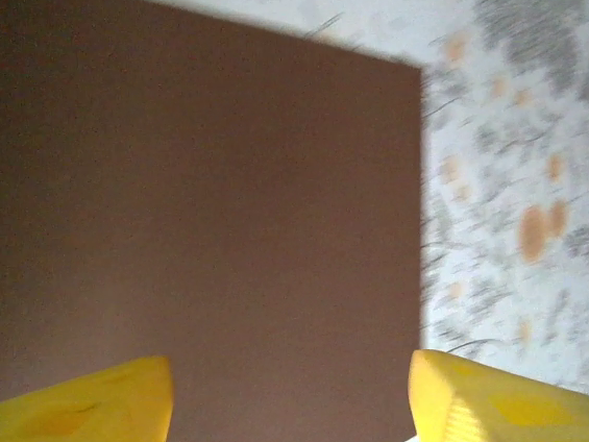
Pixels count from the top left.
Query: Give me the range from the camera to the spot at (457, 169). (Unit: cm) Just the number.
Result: 22.3
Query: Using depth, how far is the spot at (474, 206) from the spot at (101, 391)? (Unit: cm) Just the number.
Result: 21.8
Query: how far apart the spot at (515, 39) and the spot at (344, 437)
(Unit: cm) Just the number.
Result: 25.0
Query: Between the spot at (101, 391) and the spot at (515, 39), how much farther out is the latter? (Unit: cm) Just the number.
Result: 18.2
